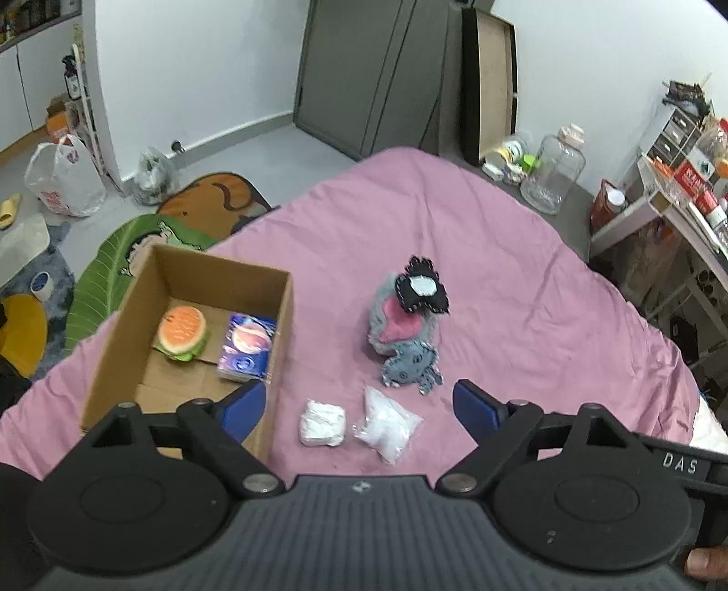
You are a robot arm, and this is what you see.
How far does the spot at pixel (x=497, y=250) lie from the point of view of this shot?
Options: 51 millimetres | 236 millimetres | 509 millimetres | 110 millimetres
509 millimetres
How much extra distance from the camera does the spot at pixel (x=321, y=94) have compared with the spot at pixel (x=359, y=375)?
Options: 3477 millimetres | 6668 millimetres | 1813 millimetres | 945 millimetres
945 millimetres
What depth would a depth sensor at the camera report for the spot at pixel (x=287, y=75)?
Options: 1251 millimetres | 339 millimetres | 176 millimetres | 651 millimetres
1251 millimetres
Does the gap between the lens and the spot at pixel (x=113, y=92) exceed 400 millimetres?
Options: No | Yes
Yes
What is the Euclidean distance between the spot at pixel (x=359, y=375) and the spot at pixel (x=321, y=94)?
Options: 2904 millimetres | 1398 millimetres
1398 millimetres
how far the spot at pixel (x=497, y=250) from the spot at pixel (x=113, y=92)
Options: 1192 millimetres | 735 millimetres
1192 millimetres
